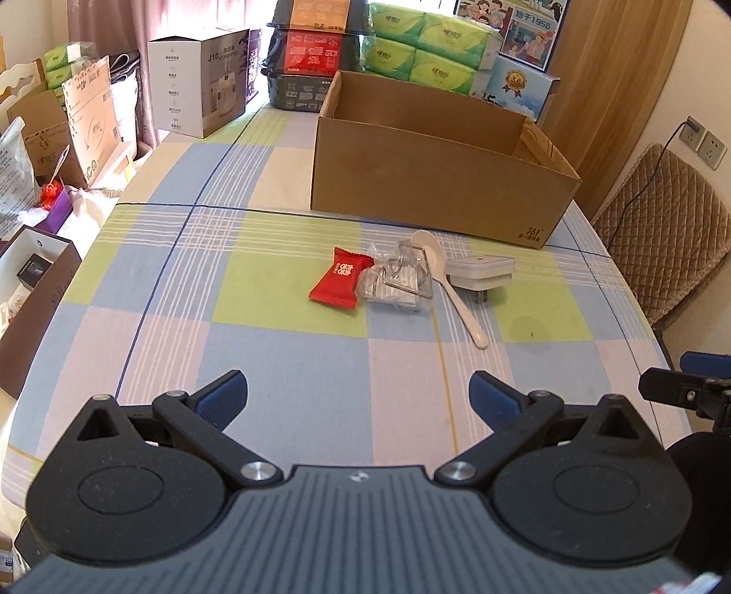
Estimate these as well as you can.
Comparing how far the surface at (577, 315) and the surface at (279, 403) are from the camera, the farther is the surface at (577, 315).
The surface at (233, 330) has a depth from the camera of 295 mm.
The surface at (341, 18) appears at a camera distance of 469 mm.
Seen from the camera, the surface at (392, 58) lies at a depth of 573 mm.
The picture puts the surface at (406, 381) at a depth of 290 mm.
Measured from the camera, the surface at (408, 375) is 295 mm away.
